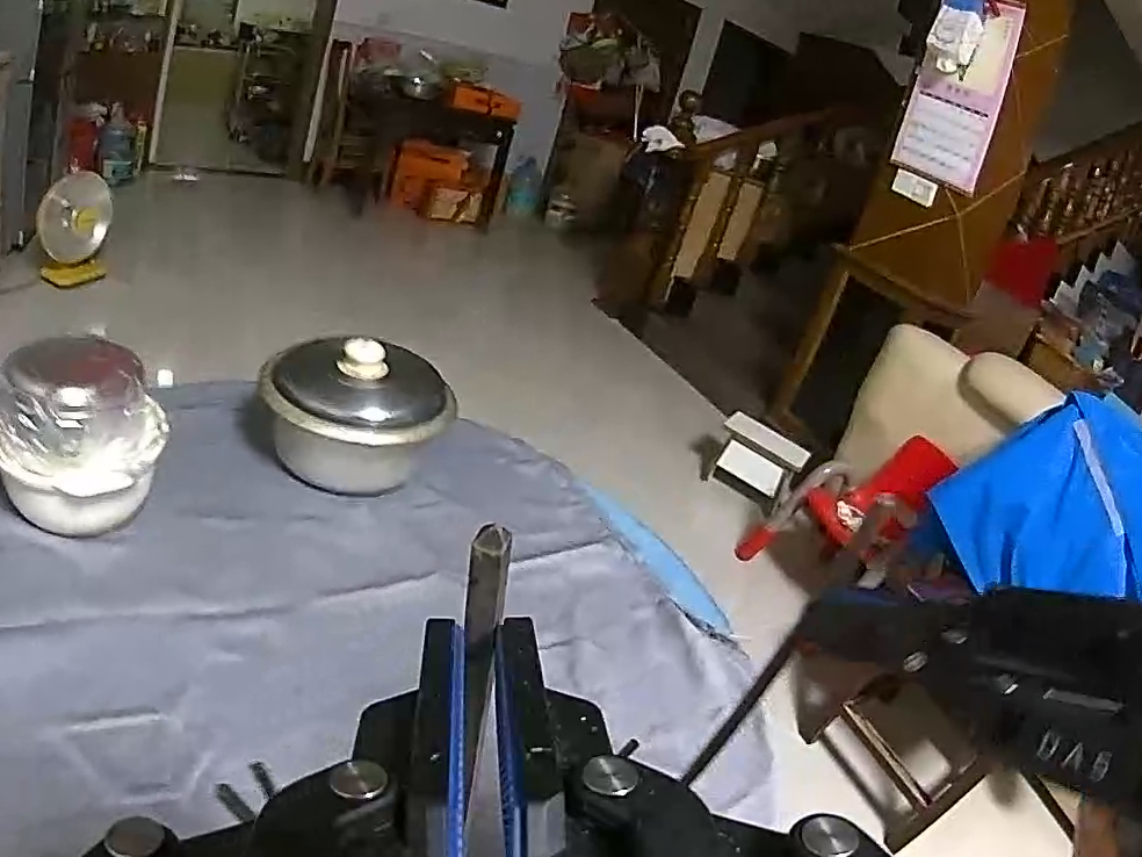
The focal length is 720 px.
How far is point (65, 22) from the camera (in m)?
2.46
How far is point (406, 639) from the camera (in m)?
0.62
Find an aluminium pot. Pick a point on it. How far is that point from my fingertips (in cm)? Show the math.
Where the fingertips would meet: at (465, 642), depth ~ 13.1 cm
Aluminium pot: at (354, 410), depth ~ 72.3 cm
Ahead = object depth - fingertip depth = 72.3 - 13.1 = 59.2 cm
Right of the fingertips ~ -11.4 cm
Down from the fingertips ~ -8.1 cm
Distance = sqrt(ahead**2 + right**2 + down**2) = sqrt(59.2**2 + (-11.4)**2 + (-8.1)**2) = 60.8 cm
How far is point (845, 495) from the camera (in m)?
1.82
